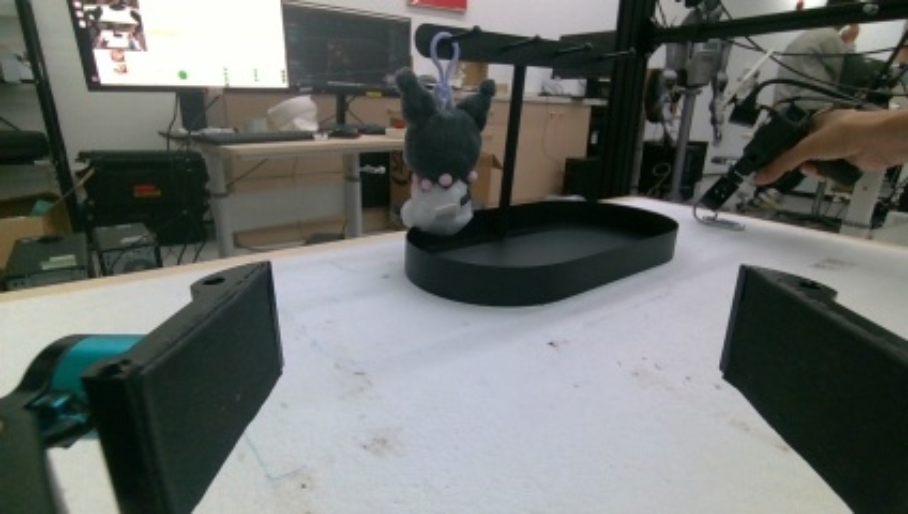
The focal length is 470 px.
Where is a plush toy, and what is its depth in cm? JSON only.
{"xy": [442, 144], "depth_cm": 36.2}
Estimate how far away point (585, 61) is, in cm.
46.7
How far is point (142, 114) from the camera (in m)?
2.553
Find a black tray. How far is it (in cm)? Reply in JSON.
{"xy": [572, 245], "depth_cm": 48.2}
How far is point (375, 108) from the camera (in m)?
2.146
